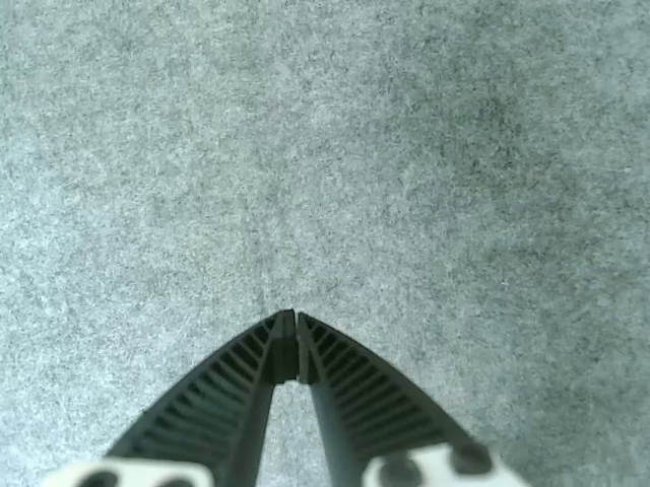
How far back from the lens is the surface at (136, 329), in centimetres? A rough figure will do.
29 cm

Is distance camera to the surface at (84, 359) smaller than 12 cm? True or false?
False

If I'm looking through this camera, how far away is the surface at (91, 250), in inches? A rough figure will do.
11 in

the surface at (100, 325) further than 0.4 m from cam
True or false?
False

